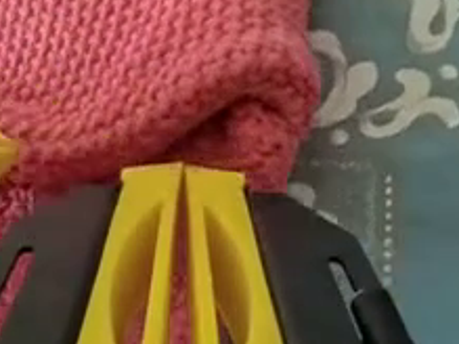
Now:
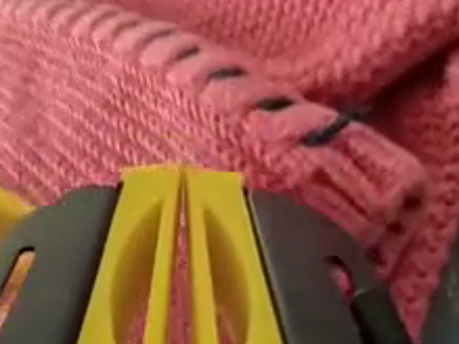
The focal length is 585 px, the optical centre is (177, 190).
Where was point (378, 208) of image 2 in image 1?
hidden
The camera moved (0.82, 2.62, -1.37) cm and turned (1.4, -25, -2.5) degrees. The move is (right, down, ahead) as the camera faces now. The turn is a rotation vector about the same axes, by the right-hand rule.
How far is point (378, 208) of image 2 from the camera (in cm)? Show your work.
In image 1: hidden, so can't triangulate
Depth ≈ 17.1 cm
